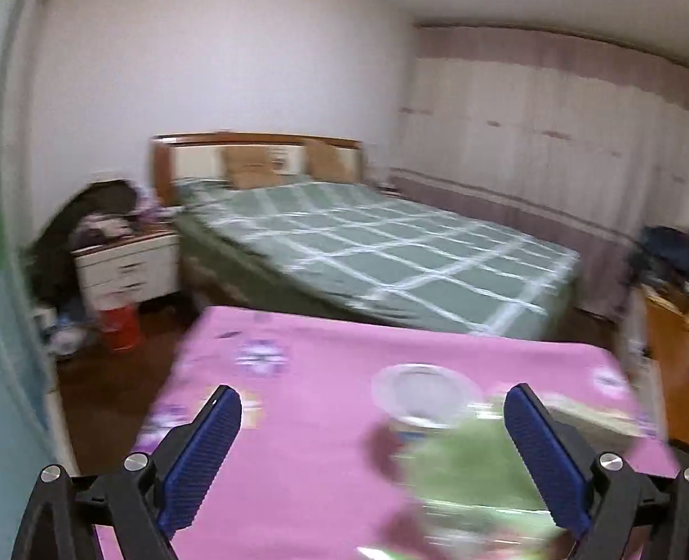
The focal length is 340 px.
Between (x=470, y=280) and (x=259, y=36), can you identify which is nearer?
(x=470, y=280)

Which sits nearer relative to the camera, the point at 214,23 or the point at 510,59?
the point at 214,23

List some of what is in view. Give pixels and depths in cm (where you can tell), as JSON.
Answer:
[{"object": "crumpled green wrapper", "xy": [475, 468], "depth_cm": 22.5}, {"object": "red bucket", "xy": [119, 323], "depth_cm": 143.5}, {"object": "white nightstand", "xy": [127, 268], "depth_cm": 156.1}, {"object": "pink flowered cloth", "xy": [305, 432], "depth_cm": 31.1}, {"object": "clear plastic cup", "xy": [424, 396]}, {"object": "green checked cover", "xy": [371, 248], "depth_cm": 148.6}]

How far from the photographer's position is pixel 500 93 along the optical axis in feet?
8.587

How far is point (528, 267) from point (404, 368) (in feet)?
4.481

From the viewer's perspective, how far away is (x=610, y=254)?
2220mm

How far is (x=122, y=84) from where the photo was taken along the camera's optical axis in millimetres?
1492

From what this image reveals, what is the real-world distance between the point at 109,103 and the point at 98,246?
2.939 feet

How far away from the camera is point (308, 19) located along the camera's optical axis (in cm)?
219.7

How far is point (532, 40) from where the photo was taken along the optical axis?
223.2 cm

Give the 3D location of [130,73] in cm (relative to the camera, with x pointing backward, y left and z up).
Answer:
(-149.6, 131.9, 127.0)

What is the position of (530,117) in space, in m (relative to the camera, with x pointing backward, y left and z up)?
(-2.494, -1.635, 1.491)

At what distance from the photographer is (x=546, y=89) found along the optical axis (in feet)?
7.593

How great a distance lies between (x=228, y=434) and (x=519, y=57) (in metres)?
3.531

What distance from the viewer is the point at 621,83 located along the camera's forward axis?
5.944ft

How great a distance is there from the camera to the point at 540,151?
251.5cm

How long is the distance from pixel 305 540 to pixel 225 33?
2.628 m

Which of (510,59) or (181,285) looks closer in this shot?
(181,285)
